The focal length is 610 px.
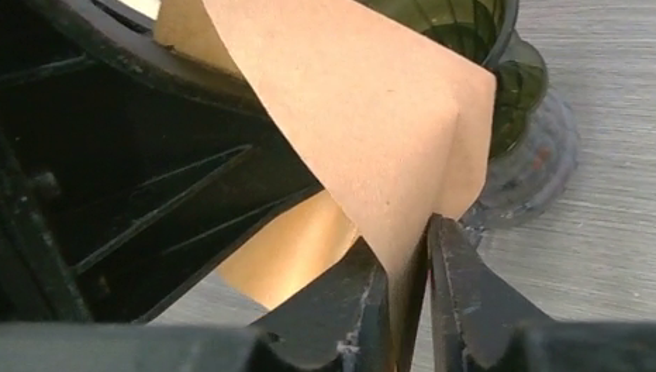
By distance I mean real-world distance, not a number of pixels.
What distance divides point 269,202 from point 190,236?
0.86 inches

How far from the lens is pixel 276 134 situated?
0.498 feet

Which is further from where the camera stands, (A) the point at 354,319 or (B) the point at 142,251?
(B) the point at 142,251

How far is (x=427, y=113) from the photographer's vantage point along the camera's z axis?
0.134 m

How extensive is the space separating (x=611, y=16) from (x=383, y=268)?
36.4 centimetres

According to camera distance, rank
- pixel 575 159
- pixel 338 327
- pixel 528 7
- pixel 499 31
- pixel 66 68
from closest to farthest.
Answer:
pixel 338 327 < pixel 66 68 < pixel 499 31 < pixel 575 159 < pixel 528 7

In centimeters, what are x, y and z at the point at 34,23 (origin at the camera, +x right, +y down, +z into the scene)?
(-4.5, -2.6, 10.2)

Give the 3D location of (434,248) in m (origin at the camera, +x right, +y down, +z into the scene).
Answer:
(0.022, 0.013, 0.123)

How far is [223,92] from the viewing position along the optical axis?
0.433 ft

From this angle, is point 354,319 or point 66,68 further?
point 66,68

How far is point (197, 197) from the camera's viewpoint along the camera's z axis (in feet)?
0.483

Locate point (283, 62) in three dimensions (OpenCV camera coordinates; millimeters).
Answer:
(-8, -24, 119)

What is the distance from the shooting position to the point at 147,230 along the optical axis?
0.144 metres

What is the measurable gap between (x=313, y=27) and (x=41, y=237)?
0.206ft

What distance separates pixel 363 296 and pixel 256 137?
0.216 feet

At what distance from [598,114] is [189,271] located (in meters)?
0.319

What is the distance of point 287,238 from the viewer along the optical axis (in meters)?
0.178

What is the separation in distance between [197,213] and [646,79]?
0.332 metres

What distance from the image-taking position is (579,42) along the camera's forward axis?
40.3 centimetres

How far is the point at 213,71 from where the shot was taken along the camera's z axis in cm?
13.4

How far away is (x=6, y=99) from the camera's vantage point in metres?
0.109

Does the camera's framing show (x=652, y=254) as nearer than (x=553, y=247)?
Yes

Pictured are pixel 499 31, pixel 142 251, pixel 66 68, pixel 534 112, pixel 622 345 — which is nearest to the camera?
pixel 622 345
